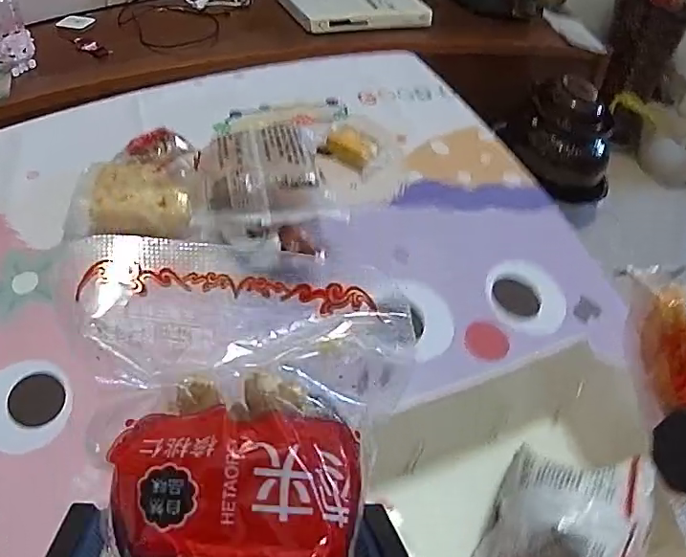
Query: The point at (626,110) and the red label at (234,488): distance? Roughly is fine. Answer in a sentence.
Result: The 3D distance between the point at (626,110) and the red label at (234,488) comes to 192 cm.
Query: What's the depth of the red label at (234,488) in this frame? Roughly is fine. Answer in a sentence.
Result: From where the picture was taken, the red label at (234,488) is about 9 cm away.
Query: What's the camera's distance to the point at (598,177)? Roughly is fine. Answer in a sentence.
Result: The distance between the lens and the point at (598,177) is 145 cm.
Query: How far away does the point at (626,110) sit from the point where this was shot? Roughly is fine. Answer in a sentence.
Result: The camera's distance to the point at (626,110) comes out to 167 cm.
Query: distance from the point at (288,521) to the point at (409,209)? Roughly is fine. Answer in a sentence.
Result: distance from the point at (288,521) to the point at (409,209) is roughly 41 cm
